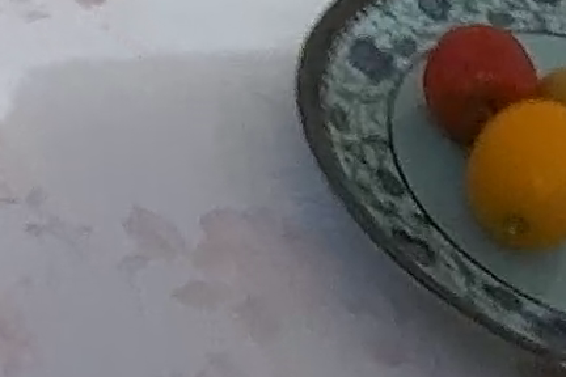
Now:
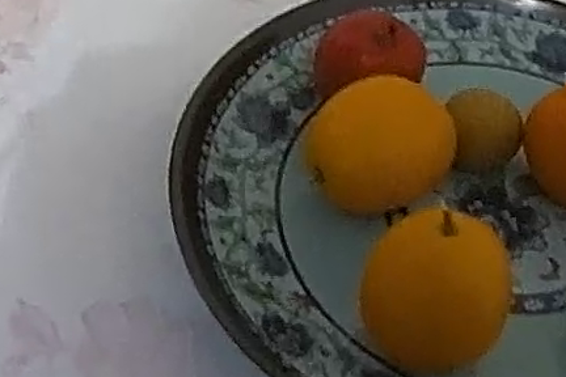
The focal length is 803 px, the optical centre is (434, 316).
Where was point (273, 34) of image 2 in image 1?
out of view
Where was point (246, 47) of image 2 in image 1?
out of view
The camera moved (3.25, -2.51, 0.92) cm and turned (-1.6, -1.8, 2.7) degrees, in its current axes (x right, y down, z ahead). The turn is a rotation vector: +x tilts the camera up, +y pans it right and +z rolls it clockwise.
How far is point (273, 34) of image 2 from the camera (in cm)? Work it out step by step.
Same point in image 1: out of view, so can't triangulate
Estimated depth ≈ 22.2 cm
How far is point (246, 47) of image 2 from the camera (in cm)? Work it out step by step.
Same point in image 1: out of view, so can't triangulate
Estimated depth ≈ 21.5 cm
